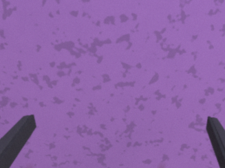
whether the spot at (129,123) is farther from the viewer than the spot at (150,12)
Yep

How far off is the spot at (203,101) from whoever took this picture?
About 13 centimeters from the camera.

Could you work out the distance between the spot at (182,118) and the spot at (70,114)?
Best guess: 7 centimeters.

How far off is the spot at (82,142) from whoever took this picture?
It's 16 centimeters away.

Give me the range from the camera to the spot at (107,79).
Around 13 centimeters.

